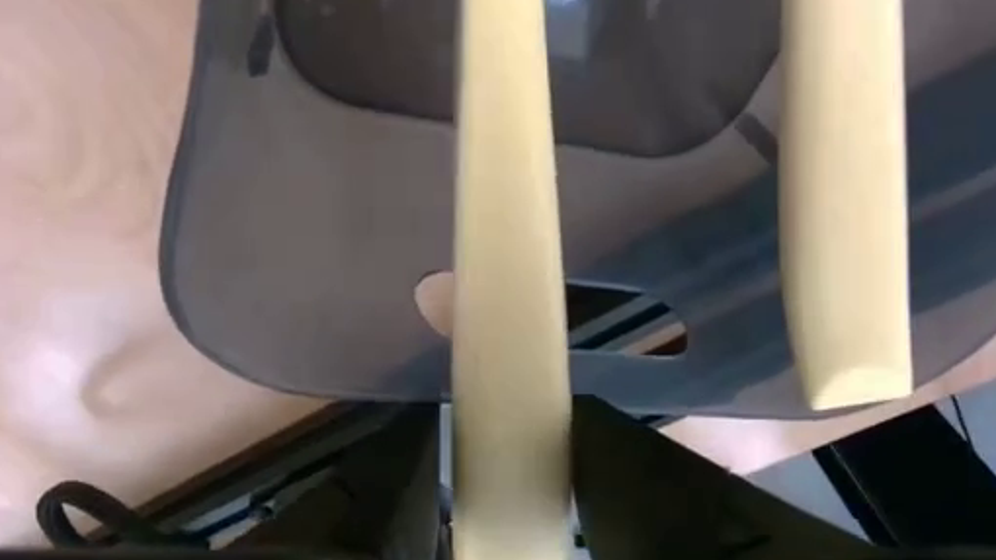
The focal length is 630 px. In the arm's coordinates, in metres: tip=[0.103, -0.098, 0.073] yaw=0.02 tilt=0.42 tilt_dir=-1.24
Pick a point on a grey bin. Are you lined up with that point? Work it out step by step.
Grey bin: pixel (305, 240)
Spot straight below the gripper: (503, 418)
Gap right in the picture ~ -0.038 m
Gap up in the picture ~ -0.021 m, ignoring height (the point only appears above the landing spot because of the viewpoint)
Picture right, in the arm's axes = (cos(yaw), sin(yaw)) = (cos(0.02), sin(0.02)) = (1.000, 0.020)
Picture up, in the arm's axes = (-sin(yaw), cos(yaw)) = (-0.020, 1.000)
Move = gap right * picture right + gap up * picture up = -0.038 * (1.000, 0.020) + (-0.021) * (-0.020, 1.000) = (-0.038, -0.022) m
New position = tip + move = (0.103, -0.098) + (-0.038, -0.022) = (0.065, -0.120) m
Distance to move = sqrt((-0.038)**2 + (-0.022)**2) = 0.044 m
Lined up (within 0.02 m)? 0.044 >= 0.02, so no
